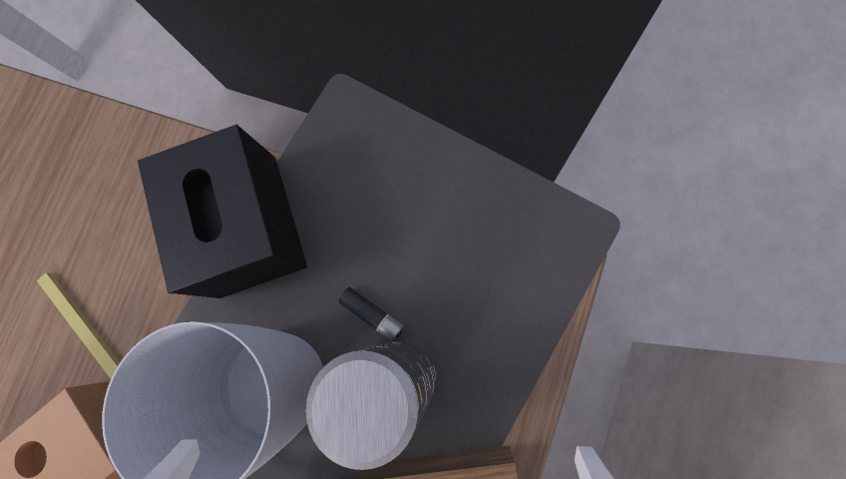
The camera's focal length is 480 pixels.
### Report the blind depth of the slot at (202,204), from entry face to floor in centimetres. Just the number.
1.9

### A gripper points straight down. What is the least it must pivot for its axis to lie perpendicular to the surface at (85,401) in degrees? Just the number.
90

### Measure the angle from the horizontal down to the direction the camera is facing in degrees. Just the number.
79

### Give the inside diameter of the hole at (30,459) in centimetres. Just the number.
2.4

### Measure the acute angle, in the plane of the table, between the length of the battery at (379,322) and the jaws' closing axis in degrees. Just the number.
34

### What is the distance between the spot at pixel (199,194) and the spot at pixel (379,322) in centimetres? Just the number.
15.6

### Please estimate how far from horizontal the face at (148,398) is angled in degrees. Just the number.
88

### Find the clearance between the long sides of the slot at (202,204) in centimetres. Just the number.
2.0

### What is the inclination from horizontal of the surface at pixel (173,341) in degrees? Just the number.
88

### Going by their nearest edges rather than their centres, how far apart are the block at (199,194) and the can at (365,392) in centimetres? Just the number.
8.3

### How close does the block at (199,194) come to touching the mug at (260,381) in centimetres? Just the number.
3.2

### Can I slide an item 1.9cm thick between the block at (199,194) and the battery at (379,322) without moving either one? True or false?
True

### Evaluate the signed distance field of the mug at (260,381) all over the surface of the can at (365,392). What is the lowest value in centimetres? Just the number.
2.2

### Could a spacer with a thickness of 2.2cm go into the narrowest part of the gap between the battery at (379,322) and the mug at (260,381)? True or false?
True

